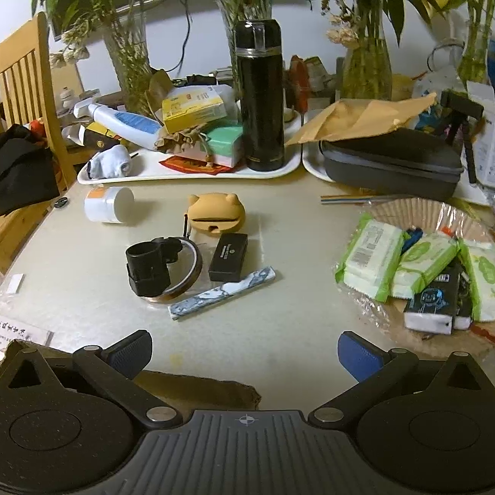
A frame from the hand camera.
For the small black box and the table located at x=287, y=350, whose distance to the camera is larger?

the small black box

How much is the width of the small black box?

3.6 cm

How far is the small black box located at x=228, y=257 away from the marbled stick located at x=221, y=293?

4.1 cm

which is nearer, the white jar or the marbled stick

the marbled stick

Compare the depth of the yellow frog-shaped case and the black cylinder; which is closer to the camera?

the black cylinder

